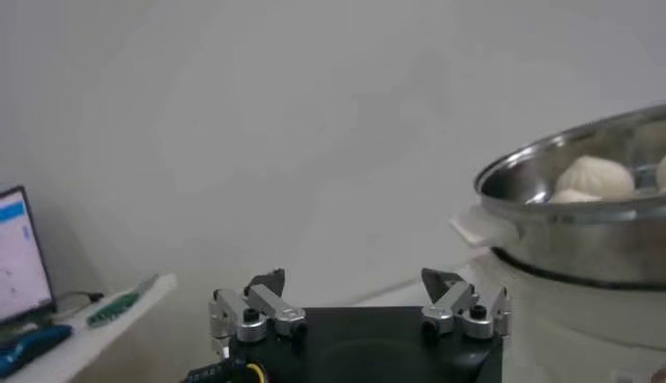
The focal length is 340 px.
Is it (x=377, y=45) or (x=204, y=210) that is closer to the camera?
(x=377, y=45)

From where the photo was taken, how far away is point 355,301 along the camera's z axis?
0.702 m

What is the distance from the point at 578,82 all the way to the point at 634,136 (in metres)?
0.229

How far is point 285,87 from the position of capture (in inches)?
24.94

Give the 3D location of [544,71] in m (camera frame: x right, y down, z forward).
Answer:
(0.371, -0.219, 0.602)

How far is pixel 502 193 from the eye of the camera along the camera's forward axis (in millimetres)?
435

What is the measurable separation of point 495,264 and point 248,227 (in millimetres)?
475

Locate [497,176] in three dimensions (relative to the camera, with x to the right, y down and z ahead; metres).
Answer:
(0.207, -0.024, 0.436)

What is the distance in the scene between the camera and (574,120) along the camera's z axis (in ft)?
2.019

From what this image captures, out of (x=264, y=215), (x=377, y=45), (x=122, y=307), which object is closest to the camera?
(x=122, y=307)

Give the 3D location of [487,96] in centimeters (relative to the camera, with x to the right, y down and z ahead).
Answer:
(27.3, -17.8, 61.5)

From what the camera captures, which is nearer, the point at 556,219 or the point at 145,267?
the point at 556,219

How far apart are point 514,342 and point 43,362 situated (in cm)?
58.3

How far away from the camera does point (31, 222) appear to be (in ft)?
2.154

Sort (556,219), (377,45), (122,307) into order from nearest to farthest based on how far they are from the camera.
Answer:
(556,219) < (122,307) < (377,45)

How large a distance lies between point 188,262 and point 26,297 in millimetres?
297

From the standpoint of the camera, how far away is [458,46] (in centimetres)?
60.2

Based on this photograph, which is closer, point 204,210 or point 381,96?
point 381,96

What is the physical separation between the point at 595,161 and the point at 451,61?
0.306 metres

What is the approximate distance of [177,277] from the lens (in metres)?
0.716

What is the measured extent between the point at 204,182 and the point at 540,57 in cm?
66.4

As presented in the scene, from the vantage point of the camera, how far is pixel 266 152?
658mm

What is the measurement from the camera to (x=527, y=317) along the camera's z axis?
0.357 meters
